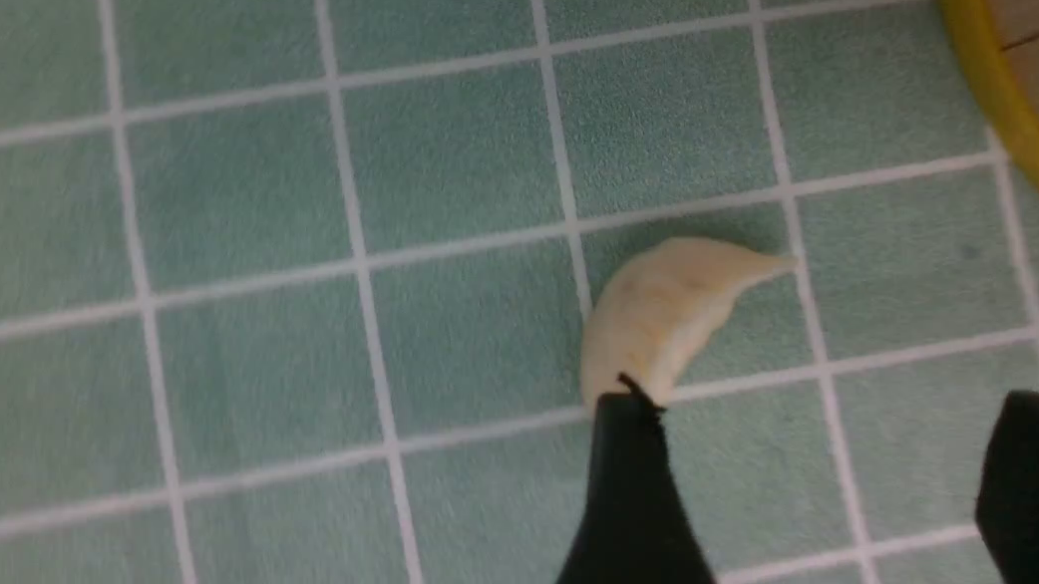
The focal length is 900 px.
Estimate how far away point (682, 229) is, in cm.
20.0
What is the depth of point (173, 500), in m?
0.196
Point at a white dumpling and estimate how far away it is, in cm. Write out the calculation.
Location: (666, 301)
Opposite edges: (583, 396), (730, 243)
Size in pixels = sqrt((730 - 583)^2 + (396 - 243)^2) = 212 px
True size ≈ 4.6 cm
Depth = focal length * true size / size in pixels = 900 * 4.6 / 212 = 19.5 cm
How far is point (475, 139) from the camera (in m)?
0.202
